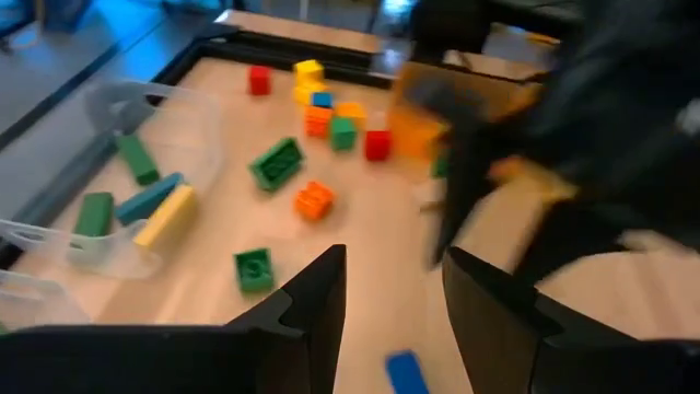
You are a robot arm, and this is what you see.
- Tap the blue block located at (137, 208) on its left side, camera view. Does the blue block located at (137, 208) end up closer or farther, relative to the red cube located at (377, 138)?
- Closer.
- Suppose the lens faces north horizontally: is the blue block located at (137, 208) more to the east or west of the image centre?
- West.
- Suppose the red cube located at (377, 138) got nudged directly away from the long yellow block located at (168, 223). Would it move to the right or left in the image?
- Right.
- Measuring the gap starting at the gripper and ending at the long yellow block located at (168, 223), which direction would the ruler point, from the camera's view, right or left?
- Left.
